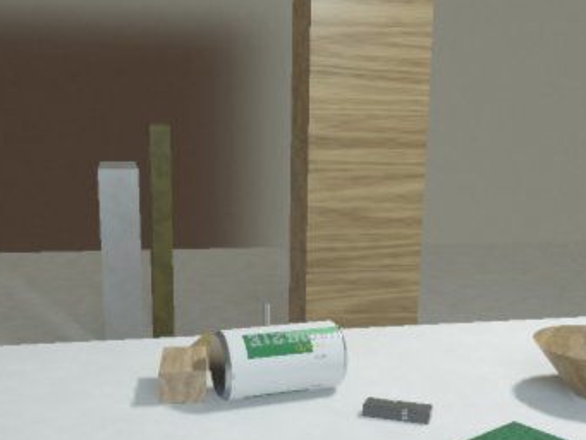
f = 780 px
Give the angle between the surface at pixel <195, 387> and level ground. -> 90°
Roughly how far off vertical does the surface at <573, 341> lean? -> 39°
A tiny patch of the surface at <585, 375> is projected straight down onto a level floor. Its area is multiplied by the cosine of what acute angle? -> 50°
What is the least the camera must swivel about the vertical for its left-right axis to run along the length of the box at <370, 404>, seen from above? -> 18°
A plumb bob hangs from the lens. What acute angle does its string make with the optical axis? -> 82°
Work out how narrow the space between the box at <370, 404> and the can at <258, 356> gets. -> 4.2 cm
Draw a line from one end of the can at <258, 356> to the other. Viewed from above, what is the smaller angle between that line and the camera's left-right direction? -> 21°
